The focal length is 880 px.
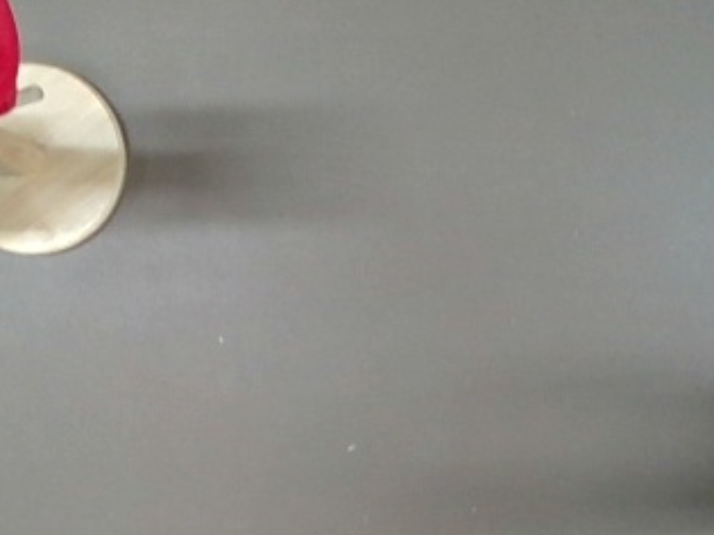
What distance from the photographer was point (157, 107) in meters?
0.599

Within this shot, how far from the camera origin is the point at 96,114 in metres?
0.588

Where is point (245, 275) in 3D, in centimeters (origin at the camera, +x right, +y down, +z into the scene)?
(-7.5, 0.6, 59.7)

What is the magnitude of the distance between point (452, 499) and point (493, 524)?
0.033m

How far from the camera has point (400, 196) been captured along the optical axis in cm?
59.9

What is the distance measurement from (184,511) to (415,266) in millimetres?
232

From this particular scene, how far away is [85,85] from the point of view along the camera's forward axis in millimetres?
588

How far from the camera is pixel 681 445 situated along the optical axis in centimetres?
59.5

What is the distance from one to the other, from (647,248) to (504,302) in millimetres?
101

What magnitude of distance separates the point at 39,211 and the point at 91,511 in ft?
0.684

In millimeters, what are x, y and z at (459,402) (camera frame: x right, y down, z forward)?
(69, 92, 595)

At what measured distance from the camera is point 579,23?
60.1 centimetres

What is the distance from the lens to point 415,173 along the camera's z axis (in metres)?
0.599

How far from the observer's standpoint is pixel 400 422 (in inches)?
23.43

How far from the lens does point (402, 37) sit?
601 millimetres

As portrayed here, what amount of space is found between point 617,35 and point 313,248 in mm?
242

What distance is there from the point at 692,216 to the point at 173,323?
35.5 centimetres

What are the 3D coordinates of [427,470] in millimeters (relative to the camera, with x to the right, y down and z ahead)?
(48, 140, 594)
